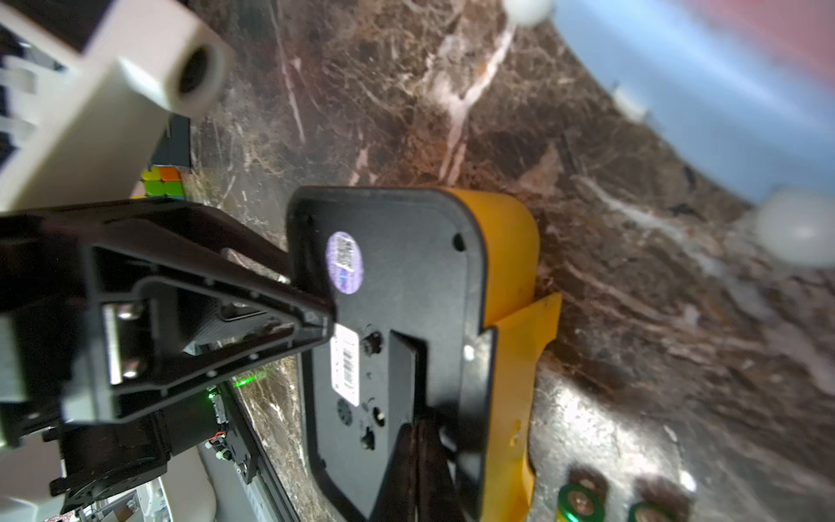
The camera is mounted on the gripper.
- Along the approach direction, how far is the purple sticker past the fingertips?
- 0.041 metres
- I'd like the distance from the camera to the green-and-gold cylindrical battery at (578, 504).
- 0.098 metres
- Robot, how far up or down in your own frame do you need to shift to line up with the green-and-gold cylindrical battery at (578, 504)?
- 0.022 metres down
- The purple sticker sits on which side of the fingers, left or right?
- left
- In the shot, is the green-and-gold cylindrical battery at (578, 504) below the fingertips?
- yes
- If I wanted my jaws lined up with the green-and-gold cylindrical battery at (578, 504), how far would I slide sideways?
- 0.055 metres right
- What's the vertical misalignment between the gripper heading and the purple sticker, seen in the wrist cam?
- 0.041 metres up
